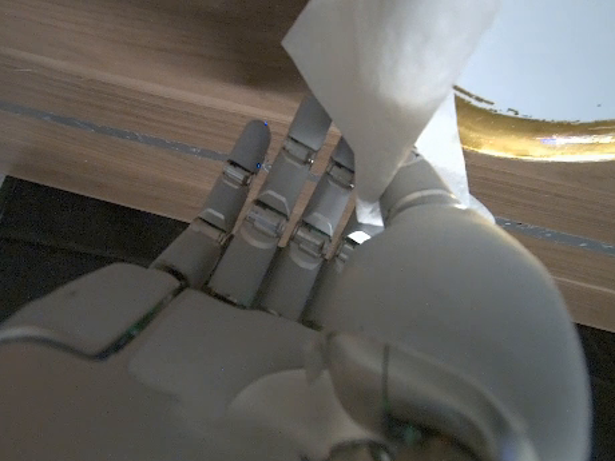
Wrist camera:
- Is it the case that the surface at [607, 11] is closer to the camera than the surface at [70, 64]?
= yes
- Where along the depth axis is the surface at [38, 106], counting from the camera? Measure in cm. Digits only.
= 30.6
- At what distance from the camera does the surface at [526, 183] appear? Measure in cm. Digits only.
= 24.8
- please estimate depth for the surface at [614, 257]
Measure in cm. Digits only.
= 31.9
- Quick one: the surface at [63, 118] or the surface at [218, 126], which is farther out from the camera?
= surface at [63, 118]
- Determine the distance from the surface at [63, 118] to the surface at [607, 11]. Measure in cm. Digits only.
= 43.4
